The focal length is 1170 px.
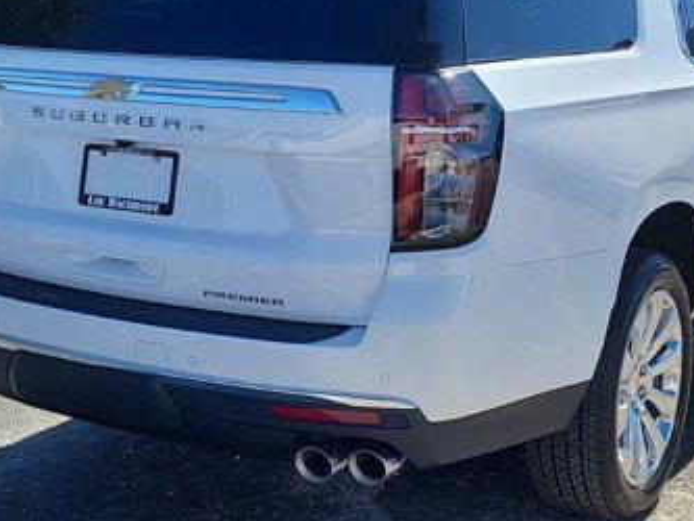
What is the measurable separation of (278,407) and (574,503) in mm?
1134

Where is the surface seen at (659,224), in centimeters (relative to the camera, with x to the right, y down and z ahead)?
(99, -11, 367)

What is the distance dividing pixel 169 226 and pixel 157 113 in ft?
0.94

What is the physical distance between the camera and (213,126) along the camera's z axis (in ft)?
9.46

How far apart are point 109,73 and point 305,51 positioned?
0.55 meters

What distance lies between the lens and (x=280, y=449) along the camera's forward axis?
2.95 metres

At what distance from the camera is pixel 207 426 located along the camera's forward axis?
2974mm

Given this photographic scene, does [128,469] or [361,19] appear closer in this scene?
[361,19]

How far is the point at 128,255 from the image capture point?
306 centimetres

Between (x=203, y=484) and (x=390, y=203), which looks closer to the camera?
(x=390, y=203)

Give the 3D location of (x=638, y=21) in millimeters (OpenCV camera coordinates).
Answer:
(925, -756, 3636)

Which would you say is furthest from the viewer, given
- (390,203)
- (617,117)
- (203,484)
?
(203,484)

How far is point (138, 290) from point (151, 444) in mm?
1337

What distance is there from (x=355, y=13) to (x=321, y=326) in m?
0.77

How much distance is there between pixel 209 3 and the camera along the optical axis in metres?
3.00

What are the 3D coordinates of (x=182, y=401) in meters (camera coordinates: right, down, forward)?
(-0.41, 0.35, 2.97)

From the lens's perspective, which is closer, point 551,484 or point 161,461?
point 551,484

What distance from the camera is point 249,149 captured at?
286cm

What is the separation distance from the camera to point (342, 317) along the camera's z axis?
2.83 metres

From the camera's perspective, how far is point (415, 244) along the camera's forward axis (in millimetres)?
2769

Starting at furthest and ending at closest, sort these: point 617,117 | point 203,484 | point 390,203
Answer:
1. point 203,484
2. point 617,117
3. point 390,203

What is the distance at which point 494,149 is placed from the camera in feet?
9.19

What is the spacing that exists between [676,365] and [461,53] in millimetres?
1486
